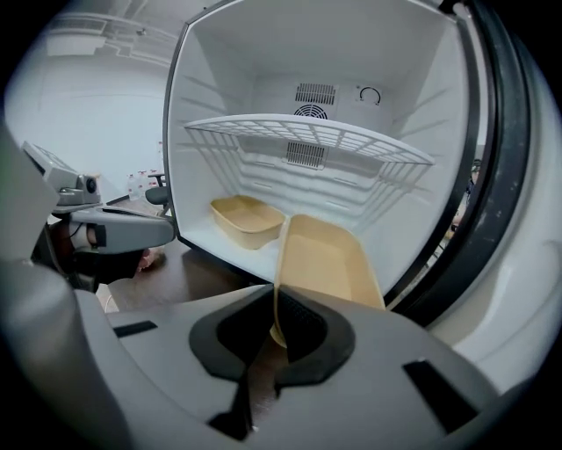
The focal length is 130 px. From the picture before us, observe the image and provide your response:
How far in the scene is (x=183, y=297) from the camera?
7.25 inches

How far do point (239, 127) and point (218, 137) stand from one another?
0.092 m

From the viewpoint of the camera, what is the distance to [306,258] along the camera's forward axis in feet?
0.519

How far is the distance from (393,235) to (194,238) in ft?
1.148

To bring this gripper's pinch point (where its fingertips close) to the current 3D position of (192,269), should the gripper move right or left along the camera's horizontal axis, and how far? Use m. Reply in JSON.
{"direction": "left", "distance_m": 0.174}

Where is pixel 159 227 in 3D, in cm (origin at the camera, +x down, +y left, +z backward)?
(0.6, 11.5, -10.2)

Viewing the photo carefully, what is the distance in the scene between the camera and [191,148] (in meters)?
0.205

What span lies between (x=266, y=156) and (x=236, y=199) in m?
0.140

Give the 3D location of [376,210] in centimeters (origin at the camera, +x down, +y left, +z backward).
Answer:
(-2.1, -18.8, -22.2)

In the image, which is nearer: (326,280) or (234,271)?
(326,280)

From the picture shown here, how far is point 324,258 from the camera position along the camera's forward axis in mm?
163

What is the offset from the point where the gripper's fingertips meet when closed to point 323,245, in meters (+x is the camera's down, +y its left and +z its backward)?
(-0.019, -0.069, -0.072)

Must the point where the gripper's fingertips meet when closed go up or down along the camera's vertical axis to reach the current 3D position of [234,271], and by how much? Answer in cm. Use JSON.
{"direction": "down", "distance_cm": 3.6}

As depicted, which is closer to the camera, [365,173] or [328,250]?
[328,250]

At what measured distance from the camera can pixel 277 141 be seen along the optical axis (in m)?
0.306

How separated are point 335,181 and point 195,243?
1.109 ft

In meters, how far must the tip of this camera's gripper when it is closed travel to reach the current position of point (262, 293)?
0.014

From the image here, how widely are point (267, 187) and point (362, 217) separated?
10.19 inches

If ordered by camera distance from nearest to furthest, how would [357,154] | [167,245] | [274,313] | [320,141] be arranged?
[274,313] < [320,141] < [357,154] < [167,245]

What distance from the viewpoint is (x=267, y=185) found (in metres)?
0.362

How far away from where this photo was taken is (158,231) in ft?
0.334

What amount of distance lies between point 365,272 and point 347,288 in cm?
3.1

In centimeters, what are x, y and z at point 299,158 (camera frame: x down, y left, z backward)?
(-15.4, -5.1, -30.5)

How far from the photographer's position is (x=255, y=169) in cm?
35.3

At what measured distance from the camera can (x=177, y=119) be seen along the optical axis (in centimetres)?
15.6

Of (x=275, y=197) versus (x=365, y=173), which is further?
(x=275, y=197)

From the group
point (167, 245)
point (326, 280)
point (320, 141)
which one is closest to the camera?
point (326, 280)
